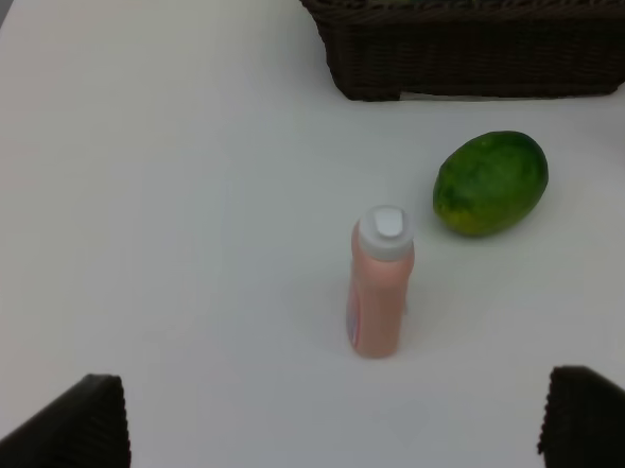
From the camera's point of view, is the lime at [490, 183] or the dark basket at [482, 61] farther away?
That's the dark basket.
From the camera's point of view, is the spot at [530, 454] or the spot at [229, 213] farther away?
That's the spot at [229, 213].
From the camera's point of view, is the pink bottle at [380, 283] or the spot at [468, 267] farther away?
That's the spot at [468, 267].
